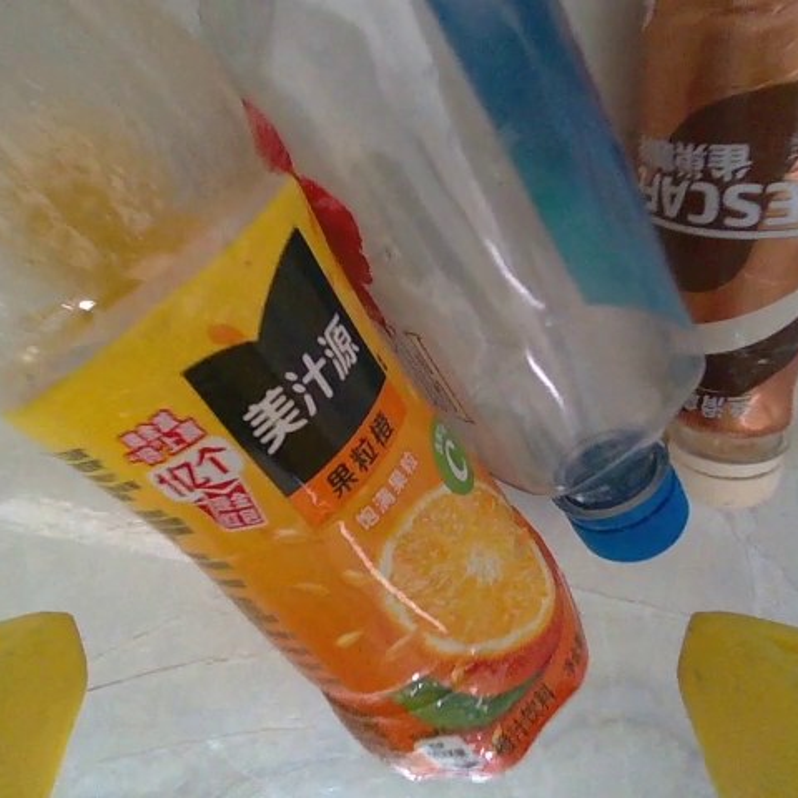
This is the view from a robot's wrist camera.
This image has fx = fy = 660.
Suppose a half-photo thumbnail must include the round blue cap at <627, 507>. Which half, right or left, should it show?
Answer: Right
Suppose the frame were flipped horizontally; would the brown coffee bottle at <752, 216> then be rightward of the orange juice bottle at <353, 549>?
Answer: No
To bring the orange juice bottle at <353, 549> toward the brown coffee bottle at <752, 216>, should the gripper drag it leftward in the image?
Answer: No
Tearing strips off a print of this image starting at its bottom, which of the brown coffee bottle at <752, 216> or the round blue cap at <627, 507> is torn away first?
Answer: The round blue cap
